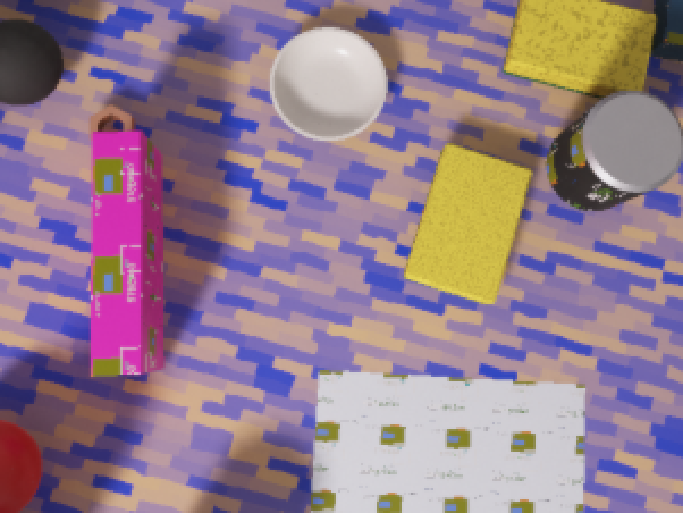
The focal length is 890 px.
distance from the spot at (518, 107) to the box at (125, 255)?

Around 337 millimetres.

Where along the depth axis is the box at (125, 255), counting from the camera?

Around 622 millimetres.

what depth is the spot at (532, 1) at

Around 703 millimetres.

What's farther from the viewpoint: the spot at (69, 114) or the spot at (100, 203)?

The spot at (69, 114).

